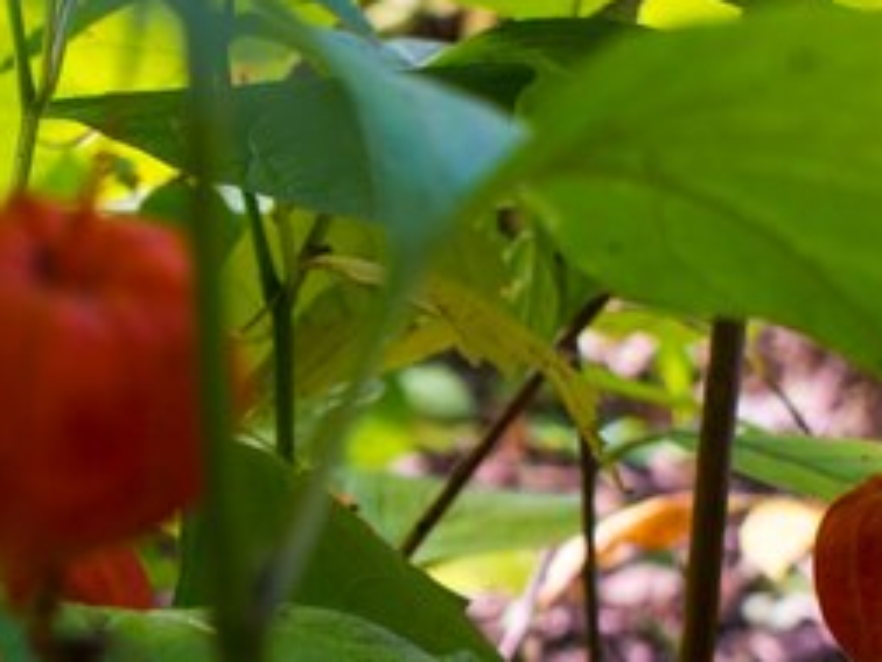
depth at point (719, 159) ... 51.6 cm
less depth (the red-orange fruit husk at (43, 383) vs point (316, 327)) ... the red-orange fruit husk at (43, 383)
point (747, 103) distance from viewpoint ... 50.7 cm
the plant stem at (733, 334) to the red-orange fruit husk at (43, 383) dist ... 38.0 cm
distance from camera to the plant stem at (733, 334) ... 82.9 cm
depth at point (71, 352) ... 47.6 cm
